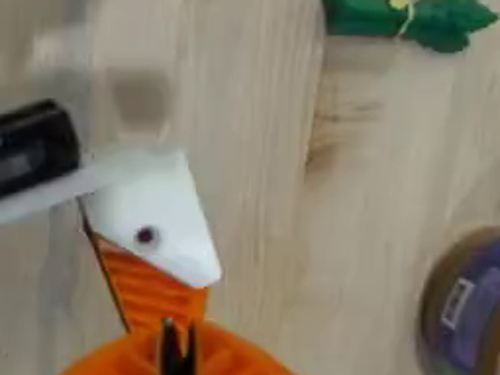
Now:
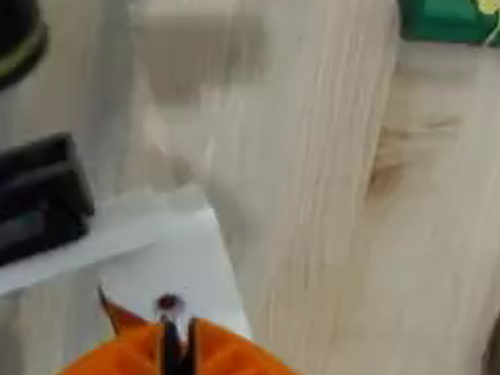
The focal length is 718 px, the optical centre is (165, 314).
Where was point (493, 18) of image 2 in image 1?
[403, 13]
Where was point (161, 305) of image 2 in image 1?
[141, 238]
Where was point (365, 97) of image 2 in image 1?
[299, 84]
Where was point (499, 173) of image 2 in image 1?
[418, 150]
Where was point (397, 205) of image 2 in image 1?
[332, 181]
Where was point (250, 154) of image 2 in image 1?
[200, 137]
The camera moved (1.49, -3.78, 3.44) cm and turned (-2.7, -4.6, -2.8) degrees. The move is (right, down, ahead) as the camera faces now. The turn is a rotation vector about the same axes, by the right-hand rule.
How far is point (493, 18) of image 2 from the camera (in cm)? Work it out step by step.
Same point in image 1: (403, 13)
Lens distortion: small
Without the rotation = (403, 13) rotated by (2.7, 4.6, 2.8) degrees = (491, -24)
Shift in y = -24 - 18 = -42 px
Pixels from centre = -24 - 314 = -338 px
Depth = (focal length · move down - pixels from centre · move ahead) / shift = (718 · (-3.78) - (-338) · 3.44) / (-42) = (-2714.04 - (-1162.72)) / (-42) = -1551.32 / (-42) = 36.9 cm
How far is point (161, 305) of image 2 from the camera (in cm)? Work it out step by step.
Same point in image 1: (141, 238)
Lens distortion: small
Without the rotation = (141, 238) rotated by (2.7, 4.6, 2.8) degrees = (203, 204)
Shift in y = 204 - 305 = -101 px
Pixels from centre = 204 - 314 = -110 px
Depth = (focal length · move down - pixels from centre · move ahead) / shift = (718 · (-3.78) - (-110) · 3.44) / (-101) = (-2714.04 - (-378.4)) / (-101) = -2335.64 / (-101) = 23.1 cm
